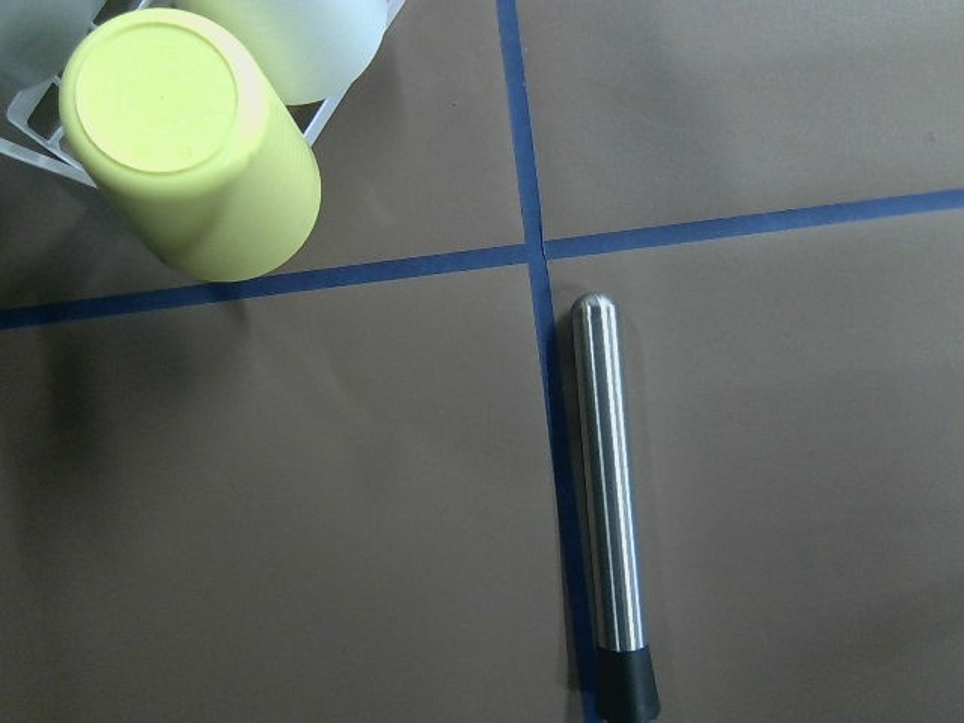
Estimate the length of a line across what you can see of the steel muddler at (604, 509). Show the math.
Real size ≈ 2.6 cm
Endpoints: (582, 511), (633, 507)
Size in pixels = √((633 − 582)² + (511 − 507)²) = 51 px
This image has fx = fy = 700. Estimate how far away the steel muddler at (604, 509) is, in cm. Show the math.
Distance from the camera = focal length × real size / size in pixels = 700 × 2.6 / 51 = 35.7 cm
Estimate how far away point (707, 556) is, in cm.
35.7
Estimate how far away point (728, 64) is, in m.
0.349
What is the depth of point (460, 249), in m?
0.352
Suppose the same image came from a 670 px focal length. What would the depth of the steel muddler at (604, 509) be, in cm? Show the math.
Distance from the camera = focal length × real size / size in pixels = 670 × 2.6 / 51 = 34.2 cm
